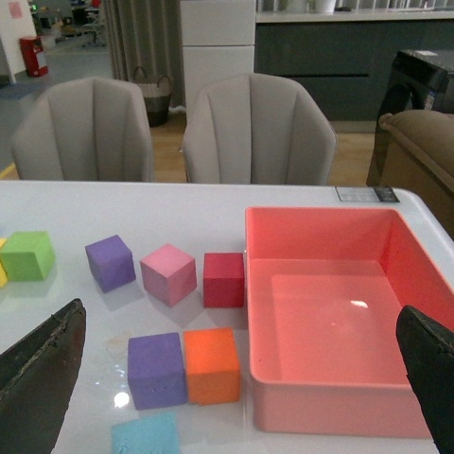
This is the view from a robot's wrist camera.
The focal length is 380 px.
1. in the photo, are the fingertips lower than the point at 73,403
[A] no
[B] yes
A
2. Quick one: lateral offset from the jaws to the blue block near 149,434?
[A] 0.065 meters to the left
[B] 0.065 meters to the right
A
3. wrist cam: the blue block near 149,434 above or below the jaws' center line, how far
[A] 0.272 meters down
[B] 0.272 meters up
A
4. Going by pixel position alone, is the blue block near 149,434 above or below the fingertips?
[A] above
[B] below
B
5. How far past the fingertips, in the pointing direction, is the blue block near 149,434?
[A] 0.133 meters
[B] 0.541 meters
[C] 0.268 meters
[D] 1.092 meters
A
